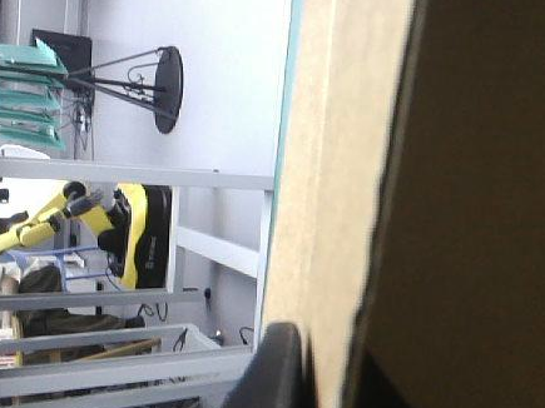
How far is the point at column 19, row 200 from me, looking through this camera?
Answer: 350.4cm.
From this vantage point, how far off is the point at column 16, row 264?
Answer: 365.0cm.
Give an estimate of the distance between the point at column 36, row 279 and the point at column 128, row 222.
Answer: 64.9cm.
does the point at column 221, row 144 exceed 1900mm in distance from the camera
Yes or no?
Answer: Yes.
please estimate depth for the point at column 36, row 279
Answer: 359.6cm.
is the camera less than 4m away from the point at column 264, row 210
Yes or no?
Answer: Yes.
